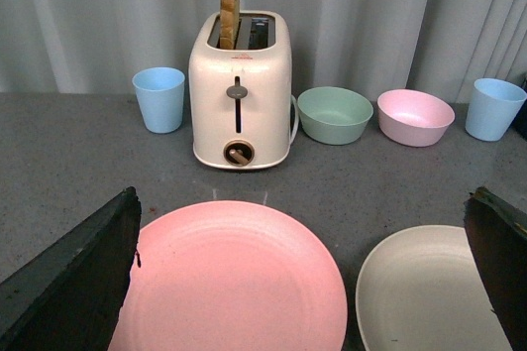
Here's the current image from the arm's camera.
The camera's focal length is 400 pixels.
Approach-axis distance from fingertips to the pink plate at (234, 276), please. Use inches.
8
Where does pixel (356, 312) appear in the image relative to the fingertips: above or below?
below
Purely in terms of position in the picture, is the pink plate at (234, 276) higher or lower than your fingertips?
lower
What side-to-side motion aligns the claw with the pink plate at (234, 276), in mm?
42 to the left
